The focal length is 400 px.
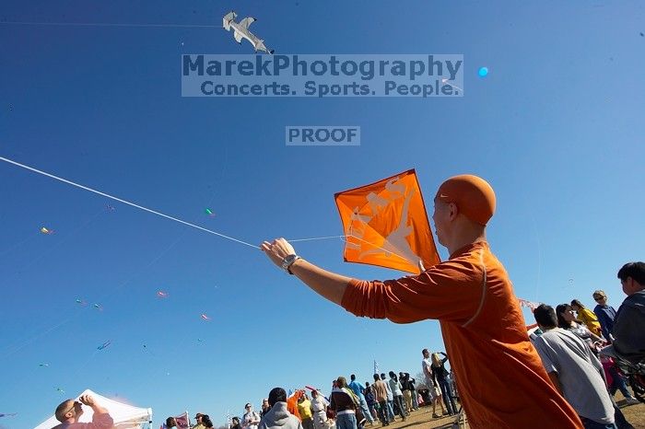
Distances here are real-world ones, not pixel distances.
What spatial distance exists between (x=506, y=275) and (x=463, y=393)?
21.0 inches

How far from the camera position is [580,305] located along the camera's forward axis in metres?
8.47

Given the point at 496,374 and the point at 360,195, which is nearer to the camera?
the point at 496,374

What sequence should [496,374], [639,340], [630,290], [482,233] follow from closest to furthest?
[496,374], [482,233], [639,340], [630,290]

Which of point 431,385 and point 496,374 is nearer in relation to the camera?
point 496,374

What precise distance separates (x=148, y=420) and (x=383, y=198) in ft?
47.6

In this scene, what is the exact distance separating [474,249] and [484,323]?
33cm

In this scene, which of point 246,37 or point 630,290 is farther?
point 246,37

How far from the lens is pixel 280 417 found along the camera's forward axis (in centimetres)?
591

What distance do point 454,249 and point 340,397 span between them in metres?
8.93

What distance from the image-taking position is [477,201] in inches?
70.7

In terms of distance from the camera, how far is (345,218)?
6695 mm

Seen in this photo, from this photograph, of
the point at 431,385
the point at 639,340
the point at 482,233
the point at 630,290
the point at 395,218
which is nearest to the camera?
the point at 482,233

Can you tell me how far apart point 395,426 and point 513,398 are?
41.8ft

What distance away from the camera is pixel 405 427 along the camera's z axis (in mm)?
11414

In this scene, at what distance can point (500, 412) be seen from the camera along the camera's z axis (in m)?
1.49

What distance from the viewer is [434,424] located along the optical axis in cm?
1018

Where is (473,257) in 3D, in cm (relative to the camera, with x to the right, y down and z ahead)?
(61, 17, 161)

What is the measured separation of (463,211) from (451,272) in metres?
0.44

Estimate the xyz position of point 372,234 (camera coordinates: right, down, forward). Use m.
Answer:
(0.79, 0.31, 6.22)

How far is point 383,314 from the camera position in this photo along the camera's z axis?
1.51 metres

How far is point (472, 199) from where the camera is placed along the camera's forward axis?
1.80 m

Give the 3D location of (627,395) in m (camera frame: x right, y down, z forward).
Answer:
(5.97, 3.55, 7.77)
